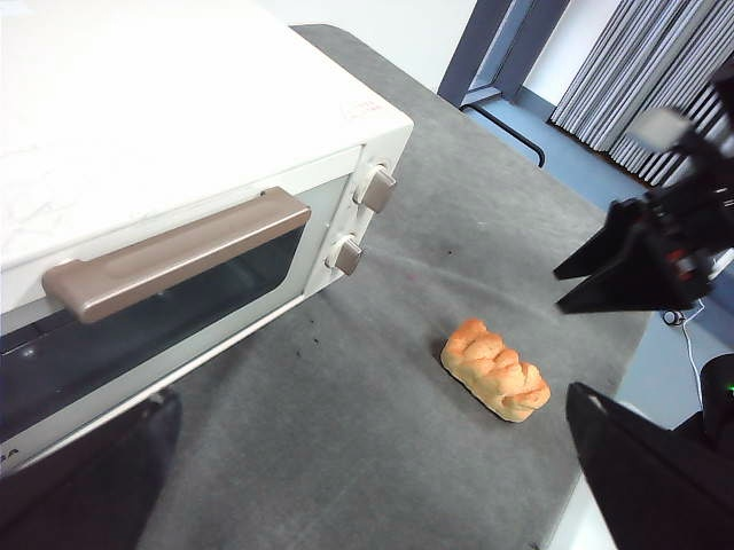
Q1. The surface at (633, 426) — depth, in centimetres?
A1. Approximately 9.6cm

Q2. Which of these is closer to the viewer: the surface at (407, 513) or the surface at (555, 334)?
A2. The surface at (407, 513)

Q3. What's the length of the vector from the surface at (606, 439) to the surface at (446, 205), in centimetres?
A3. Approximately 65.2cm

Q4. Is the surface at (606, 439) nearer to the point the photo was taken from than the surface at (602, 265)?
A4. Yes

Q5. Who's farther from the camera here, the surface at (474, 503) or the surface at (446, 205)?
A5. The surface at (446, 205)

